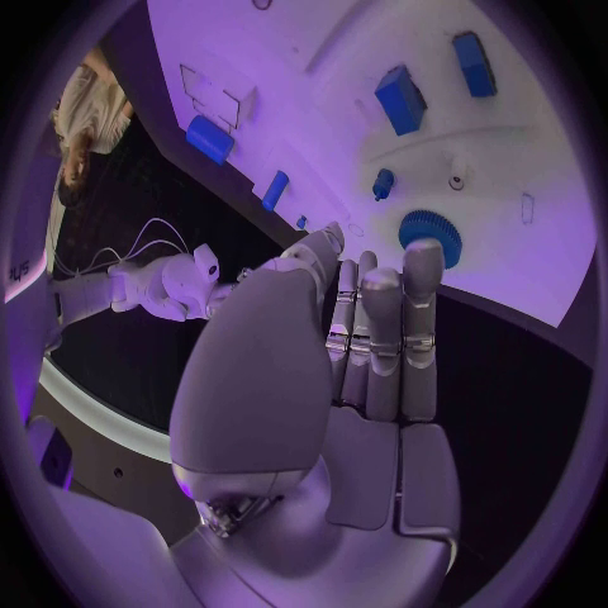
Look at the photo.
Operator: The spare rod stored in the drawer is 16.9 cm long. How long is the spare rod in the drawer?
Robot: 16.9 cm
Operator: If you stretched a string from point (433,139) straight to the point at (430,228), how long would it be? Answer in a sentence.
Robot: My estimate is 67 millimetres.
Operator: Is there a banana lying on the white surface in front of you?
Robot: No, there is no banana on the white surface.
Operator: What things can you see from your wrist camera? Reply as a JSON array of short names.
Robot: ["robot hand", "white table", "blue gear", "blue blocks", "blue cylinders", "second robot hand", "white cables", "person"]
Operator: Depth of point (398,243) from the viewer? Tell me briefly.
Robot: Close to 179 millimetres.
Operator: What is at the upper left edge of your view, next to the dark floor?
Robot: It is a person with dark hair wearing a light-coloured shirt, seen upside down.
